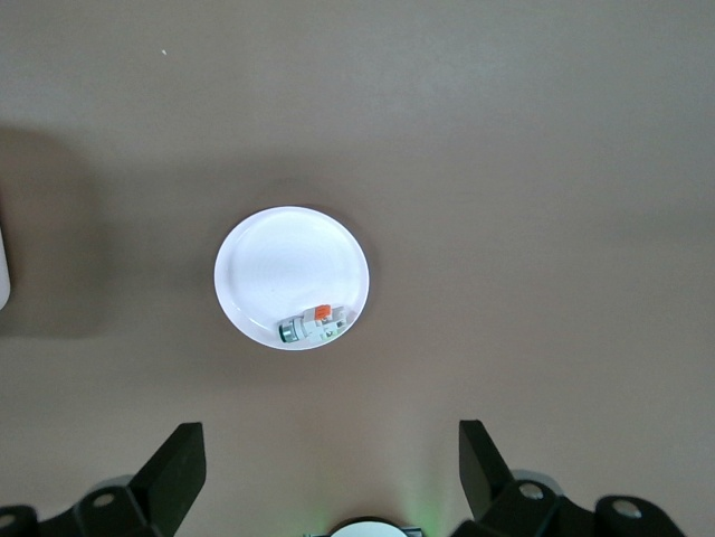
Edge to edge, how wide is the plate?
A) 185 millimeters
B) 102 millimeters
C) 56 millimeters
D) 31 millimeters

A)

